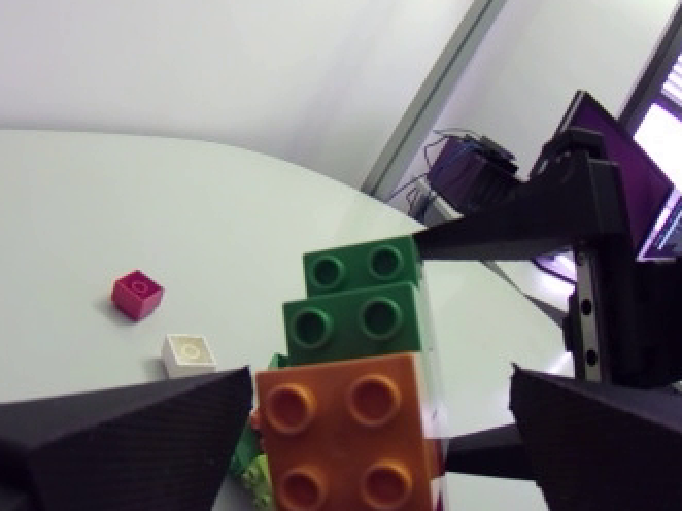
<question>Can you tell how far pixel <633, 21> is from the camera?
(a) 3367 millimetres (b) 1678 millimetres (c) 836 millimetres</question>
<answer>(b)</answer>
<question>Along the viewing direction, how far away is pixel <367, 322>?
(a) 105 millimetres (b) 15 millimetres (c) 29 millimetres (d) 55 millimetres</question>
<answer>(a)</answer>
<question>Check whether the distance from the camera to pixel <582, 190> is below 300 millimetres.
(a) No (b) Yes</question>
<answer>(b)</answer>
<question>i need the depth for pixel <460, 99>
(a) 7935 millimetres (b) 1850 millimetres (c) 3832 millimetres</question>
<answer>(b)</answer>
